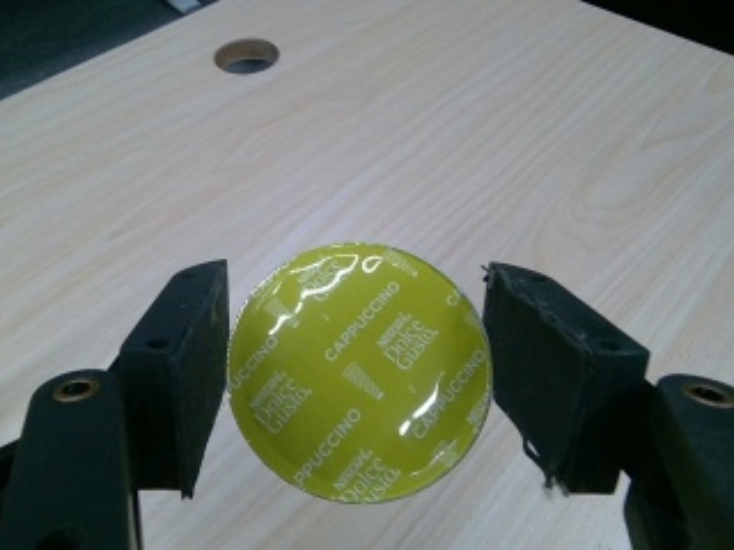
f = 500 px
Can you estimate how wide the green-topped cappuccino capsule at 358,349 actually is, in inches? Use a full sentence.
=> In reality, the green-topped cappuccino capsule at 358,349 is 1.8 inches wide.
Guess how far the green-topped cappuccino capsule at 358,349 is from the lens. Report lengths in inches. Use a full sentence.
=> The range from the camera to the green-topped cappuccino capsule at 358,349 is 3.4 inches.
